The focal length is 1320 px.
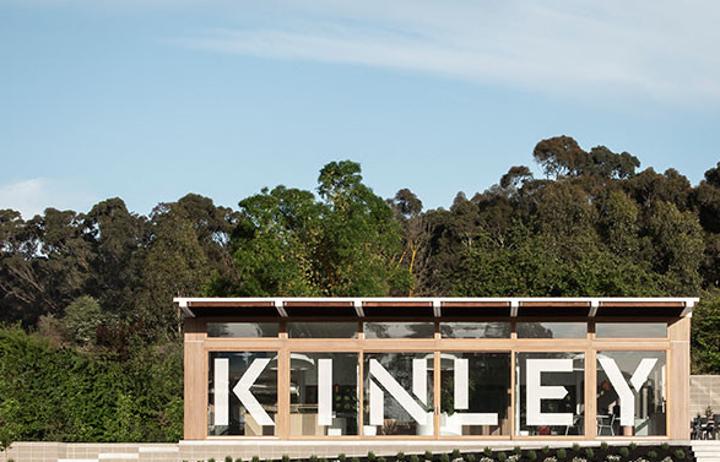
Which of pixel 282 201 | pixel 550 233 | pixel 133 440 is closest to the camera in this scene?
pixel 133 440

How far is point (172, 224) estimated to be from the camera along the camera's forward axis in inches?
3135

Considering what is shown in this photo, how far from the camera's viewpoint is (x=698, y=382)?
36.4m

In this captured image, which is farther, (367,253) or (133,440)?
(367,253)

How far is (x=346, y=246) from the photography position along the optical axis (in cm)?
4696

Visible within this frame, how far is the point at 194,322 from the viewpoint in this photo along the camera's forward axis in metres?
34.5

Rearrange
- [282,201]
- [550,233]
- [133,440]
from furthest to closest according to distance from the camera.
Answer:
[550,233], [282,201], [133,440]

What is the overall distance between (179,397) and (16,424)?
15.0 ft

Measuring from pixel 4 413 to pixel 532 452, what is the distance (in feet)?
44.2

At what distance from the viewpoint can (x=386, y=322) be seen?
34312mm

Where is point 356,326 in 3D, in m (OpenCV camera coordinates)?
(-0.09, 2.48, 34.33)

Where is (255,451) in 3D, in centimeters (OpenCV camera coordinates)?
(-260, 553, 3342)

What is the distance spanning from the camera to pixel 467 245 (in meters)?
74.7

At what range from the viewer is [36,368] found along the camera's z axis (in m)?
35.3

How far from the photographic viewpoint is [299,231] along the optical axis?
48.0 metres

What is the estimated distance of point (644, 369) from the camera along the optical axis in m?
33.4

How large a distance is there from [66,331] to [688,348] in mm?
46877

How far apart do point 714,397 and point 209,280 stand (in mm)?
37219

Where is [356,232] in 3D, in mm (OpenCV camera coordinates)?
(-121, 41, 47046)

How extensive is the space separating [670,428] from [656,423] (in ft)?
1.26

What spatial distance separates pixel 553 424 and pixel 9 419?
13.9m

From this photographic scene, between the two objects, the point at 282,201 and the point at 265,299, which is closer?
the point at 265,299

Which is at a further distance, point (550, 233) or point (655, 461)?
point (550, 233)
